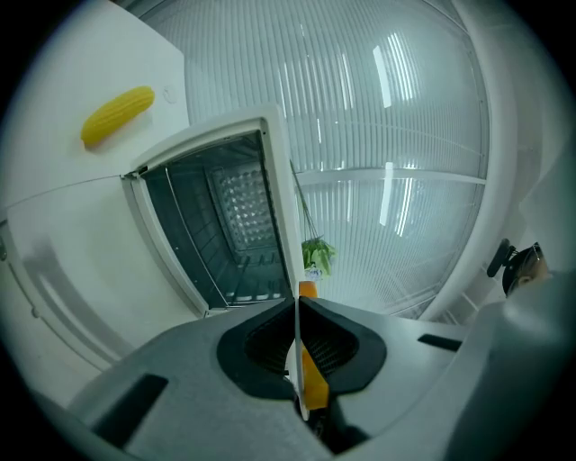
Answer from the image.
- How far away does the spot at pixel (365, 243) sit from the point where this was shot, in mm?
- 550 millimetres.
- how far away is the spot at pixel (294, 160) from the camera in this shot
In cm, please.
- The spot at pixel (294, 160) sits about 39.0 centimetres away.
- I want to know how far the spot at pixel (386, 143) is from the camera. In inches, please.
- Somewhere near 14.3 inches.
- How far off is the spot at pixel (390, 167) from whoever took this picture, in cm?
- Close to 40.1 centimetres.
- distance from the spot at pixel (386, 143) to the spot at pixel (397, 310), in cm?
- About 130.9 centimetres, straight-line.
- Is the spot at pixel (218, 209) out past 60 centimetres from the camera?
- No.
